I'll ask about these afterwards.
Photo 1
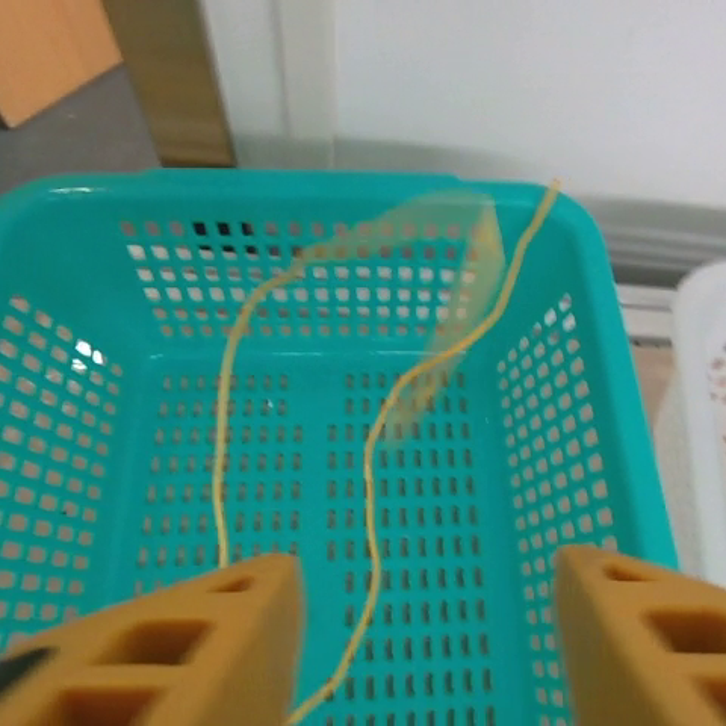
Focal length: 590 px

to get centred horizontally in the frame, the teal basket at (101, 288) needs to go right.
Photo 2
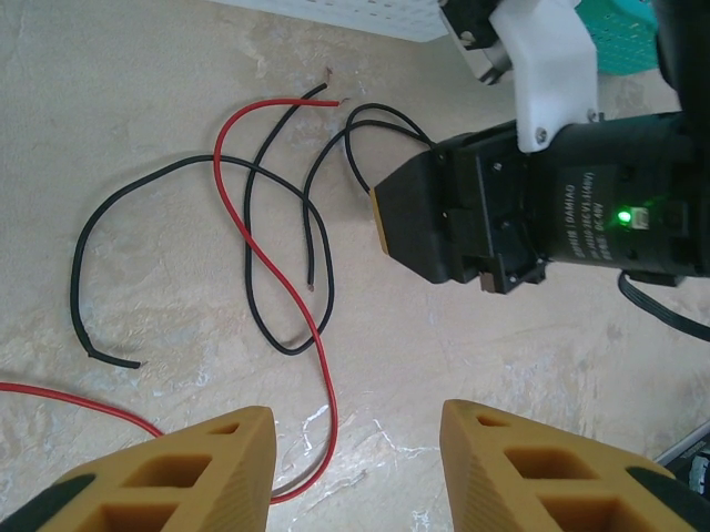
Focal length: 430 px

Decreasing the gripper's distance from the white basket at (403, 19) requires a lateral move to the right.
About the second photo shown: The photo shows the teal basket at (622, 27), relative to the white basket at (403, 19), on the right.
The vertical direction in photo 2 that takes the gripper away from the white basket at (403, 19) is down.
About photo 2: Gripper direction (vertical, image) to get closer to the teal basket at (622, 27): up.
